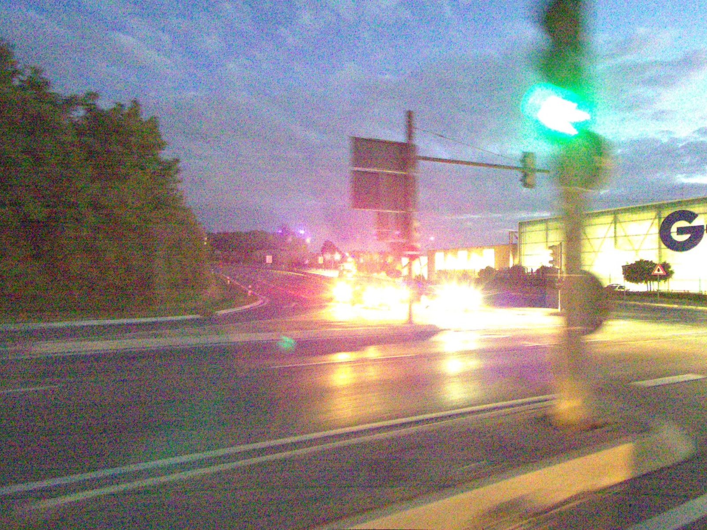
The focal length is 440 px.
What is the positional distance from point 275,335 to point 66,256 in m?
14.6

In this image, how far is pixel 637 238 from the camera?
56.3 m

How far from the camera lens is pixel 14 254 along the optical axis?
1964 centimetres

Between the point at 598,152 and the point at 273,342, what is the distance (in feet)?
28.1

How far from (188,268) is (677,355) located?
34.2 m

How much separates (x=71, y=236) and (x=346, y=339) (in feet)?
54.7

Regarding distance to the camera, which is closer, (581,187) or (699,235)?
(581,187)

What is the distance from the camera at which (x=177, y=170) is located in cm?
3403

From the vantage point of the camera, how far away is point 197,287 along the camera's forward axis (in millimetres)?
40013

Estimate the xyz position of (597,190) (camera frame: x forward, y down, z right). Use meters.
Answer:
(3.89, -0.67, 2.27)

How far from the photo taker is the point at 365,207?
47.8 feet

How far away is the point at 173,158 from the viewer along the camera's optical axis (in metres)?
32.9

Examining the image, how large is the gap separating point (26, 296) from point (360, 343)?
17.2 m

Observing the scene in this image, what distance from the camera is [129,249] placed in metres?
25.2

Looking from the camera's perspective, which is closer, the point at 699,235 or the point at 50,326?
the point at 50,326

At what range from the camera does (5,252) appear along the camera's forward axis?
20410 millimetres

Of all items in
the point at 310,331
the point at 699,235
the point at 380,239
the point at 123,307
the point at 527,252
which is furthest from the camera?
the point at 527,252

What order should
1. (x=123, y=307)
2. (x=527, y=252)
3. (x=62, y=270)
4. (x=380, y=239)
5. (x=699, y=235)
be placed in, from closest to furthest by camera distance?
1. (x=380, y=239)
2. (x=62, y=270)
3. (x=123, y=307)
4. (x=699, y=235)
5. (x=527, y=252)

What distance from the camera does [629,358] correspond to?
26.9 feet

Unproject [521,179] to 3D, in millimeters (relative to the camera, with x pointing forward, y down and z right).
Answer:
(16995, -3306, 6739)

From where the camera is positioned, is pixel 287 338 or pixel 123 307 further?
pixel 123 307

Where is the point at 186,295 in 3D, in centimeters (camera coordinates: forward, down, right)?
(3309, 219, -1224)

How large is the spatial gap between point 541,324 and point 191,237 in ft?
103
